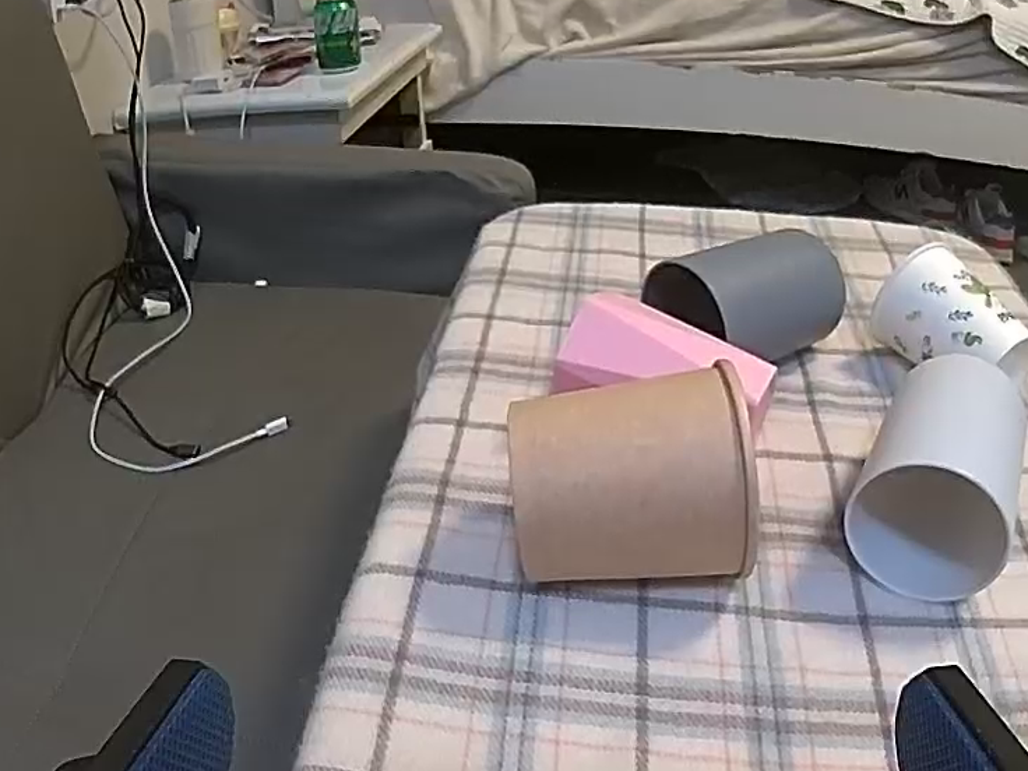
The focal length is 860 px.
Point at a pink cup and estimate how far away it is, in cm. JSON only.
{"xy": [658, 351], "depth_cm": 38.8}
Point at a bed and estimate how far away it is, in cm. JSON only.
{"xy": [805, 37], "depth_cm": 143.5}
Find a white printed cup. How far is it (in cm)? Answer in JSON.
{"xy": [954, 309], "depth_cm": 42.9}
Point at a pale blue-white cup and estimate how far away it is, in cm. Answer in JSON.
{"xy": [937, 497], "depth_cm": 32.5}
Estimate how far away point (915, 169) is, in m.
1.773
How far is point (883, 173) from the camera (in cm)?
186.0
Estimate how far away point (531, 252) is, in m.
0.591
